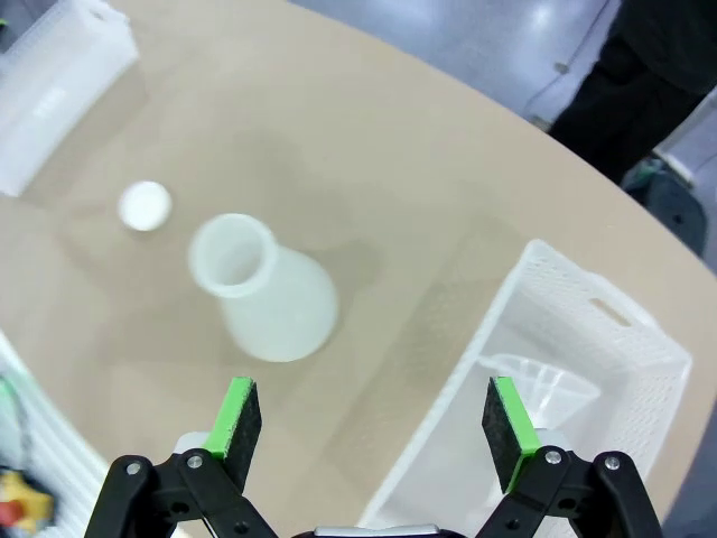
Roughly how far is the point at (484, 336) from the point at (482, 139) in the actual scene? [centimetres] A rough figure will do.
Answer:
approximately 24 cm
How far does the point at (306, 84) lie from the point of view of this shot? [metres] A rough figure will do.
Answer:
approximately 0.44 m
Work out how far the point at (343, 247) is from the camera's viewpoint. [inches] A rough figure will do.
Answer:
approximately 15 in
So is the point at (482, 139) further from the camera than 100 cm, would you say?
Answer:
no
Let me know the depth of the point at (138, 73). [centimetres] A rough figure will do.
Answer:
approximately 44 cm
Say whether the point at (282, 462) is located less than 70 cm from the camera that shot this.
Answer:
yes
